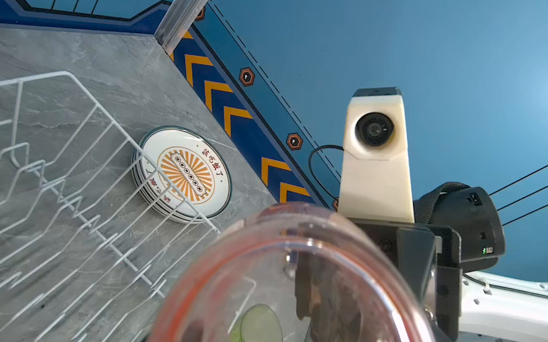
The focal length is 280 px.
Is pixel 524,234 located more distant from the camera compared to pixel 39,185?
yes
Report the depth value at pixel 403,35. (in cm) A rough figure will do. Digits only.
54
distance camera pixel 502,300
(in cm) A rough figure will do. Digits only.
28
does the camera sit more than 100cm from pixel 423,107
no
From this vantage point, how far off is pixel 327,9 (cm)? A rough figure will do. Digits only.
59
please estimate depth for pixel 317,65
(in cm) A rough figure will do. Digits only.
63
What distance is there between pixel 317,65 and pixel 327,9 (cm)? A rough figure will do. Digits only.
11
